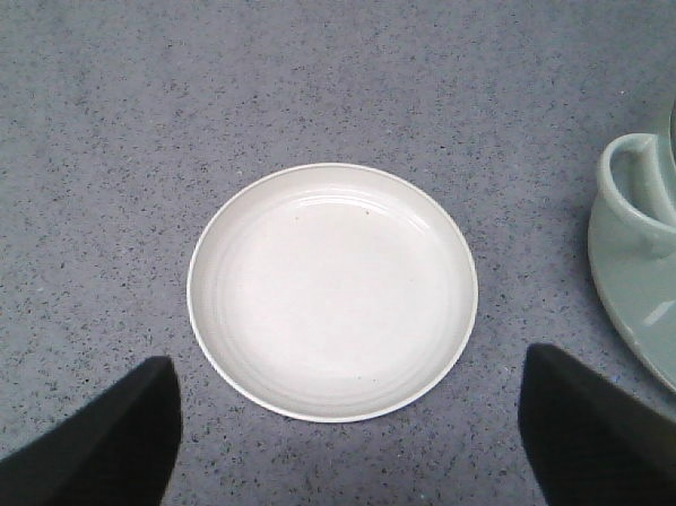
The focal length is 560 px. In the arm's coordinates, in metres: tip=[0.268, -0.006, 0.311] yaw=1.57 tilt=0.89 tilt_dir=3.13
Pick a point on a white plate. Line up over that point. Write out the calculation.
White plate: at (334, 288)
Where the gripper would land: (332, 503)
Error right in the image: about -0.001 m
Error up in the image: about 0.138 m
Image right, in the arm's axes = (cos(yaw), sin(yaw)) = (cos(1.57), sin(1.57)) = (0.001, 1.000)
Image up, in the arm's axes = (-sin(yaw), cos(yaw)) = (-1.000, 0.001)
Move = error right * image right + error up * image up = -0.001 * (0.001, 1.000) + 0.138 * (-1.000, 0.001) = (-0.138, -0.001) m
Goal = tip + move = (0.268, -0.006) + (-0.138, -0.001) = (0.130, -0.007) m
Length of the move = sqrt((-0.138)^2 + (-0.001)^2) = 0.138 m
Lined up to begin with (within 0.02 m)? 0.138 >= 0.02, so no
